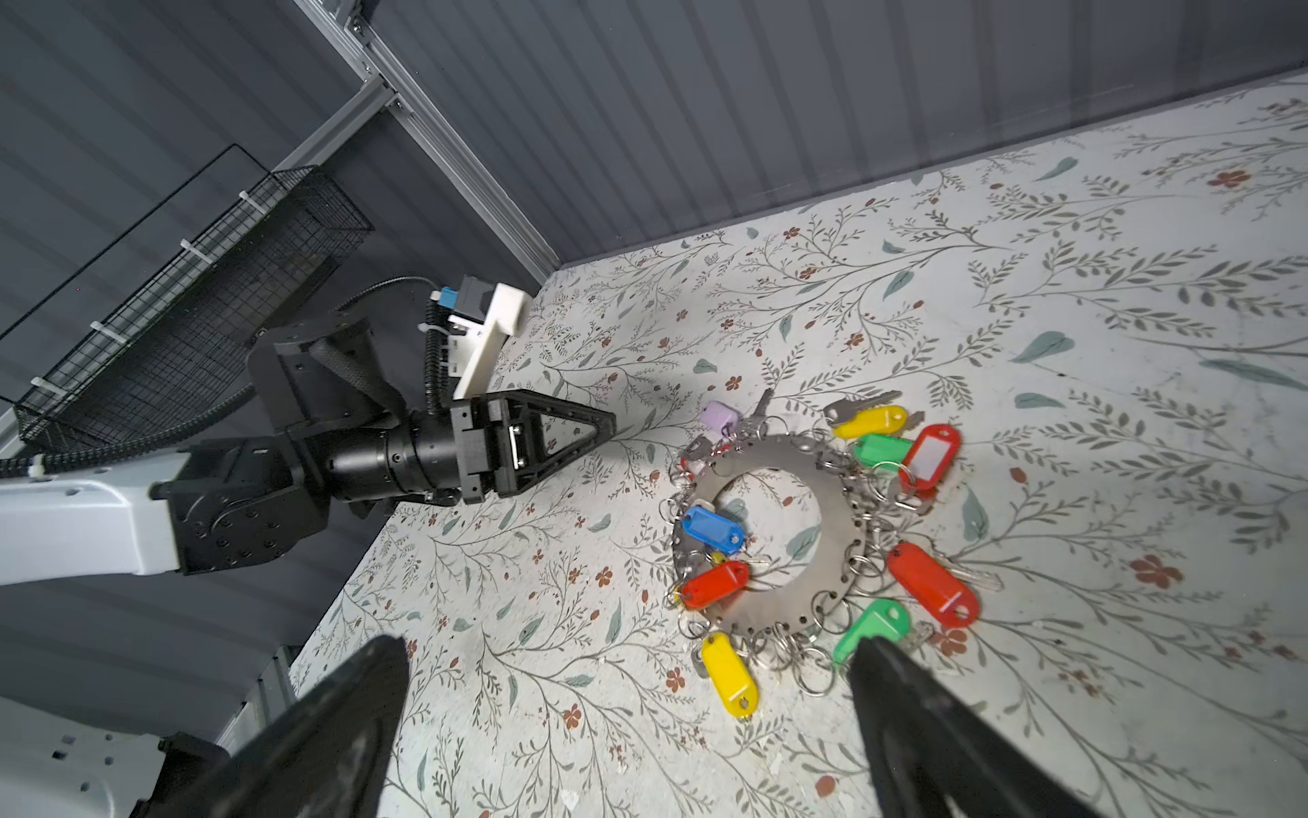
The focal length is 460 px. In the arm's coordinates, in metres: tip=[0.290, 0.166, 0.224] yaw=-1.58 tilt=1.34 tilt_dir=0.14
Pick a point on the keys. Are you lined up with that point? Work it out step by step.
Keys: at (712, 527)
Going straight down, the gripper lands at: (874, 812)
Gap right in the image ≈ -0.053 m
Gap up in the image ≈ 0.158 m
Image right, in the arm's axes = (cos(yaw), sin(yaw)) = (cos(-1.58), sin(-1.58)) = (-0.009, -1.000)
Image up, in the arm's axes = (-sin(yaw), cos(yaw)) = (1.000, -0.009)
Move = gap right * image right + gap up * image up = -0.053 * (-0.009, -1.000) + 0.158 * (1.000, -0.009) = (0.158, 0.052) m
Target = tip + move = (0.290, 0.166) + (0.158, 0.052) = (0.448, 0.218) m
Distance to move = sqrt(0.158^2 + 0.052^2) = 0.166 m
Lined up (within 0.02 m)? 0.166 >= 0.02, so no
